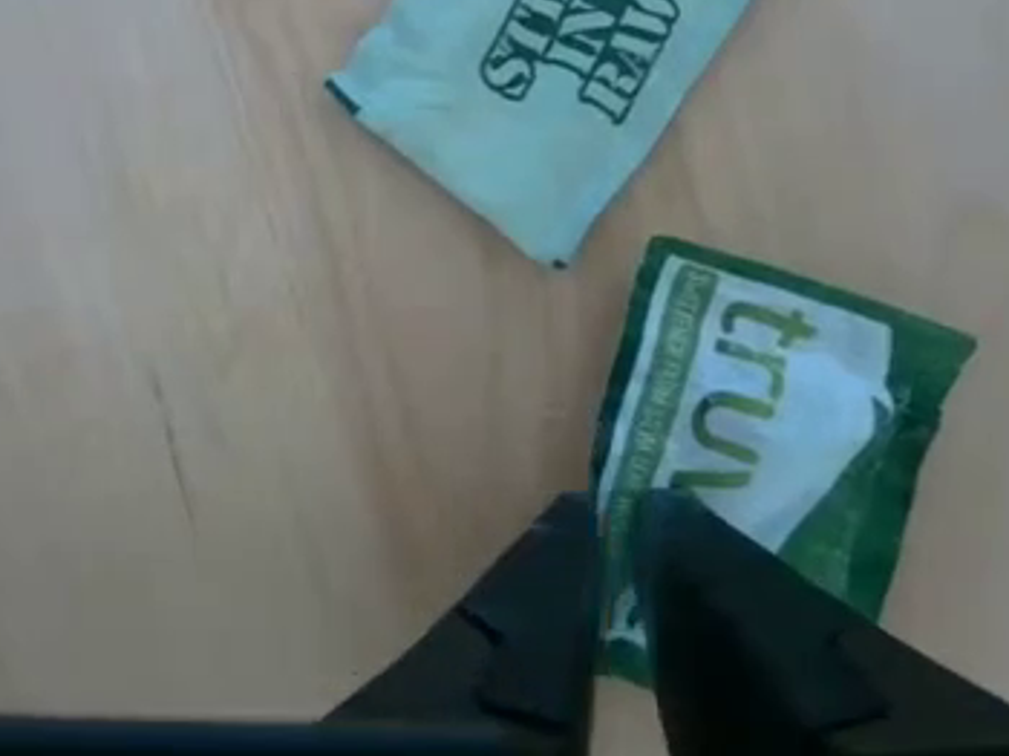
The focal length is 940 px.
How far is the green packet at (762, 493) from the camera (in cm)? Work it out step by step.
Actual size: about 3.0 cm
Endpoints: (598, 439), (901, 540)
Size in the image = sqrt((901 - 598)^2 + (540 - 439)^2) = 319 px
Distance from the camera = focal length * actual size / size in the image = 940 * 3.0 / 319 = 8.8 cm
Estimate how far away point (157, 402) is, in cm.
9.2
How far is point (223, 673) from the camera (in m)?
0.093
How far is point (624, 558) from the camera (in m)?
0.088
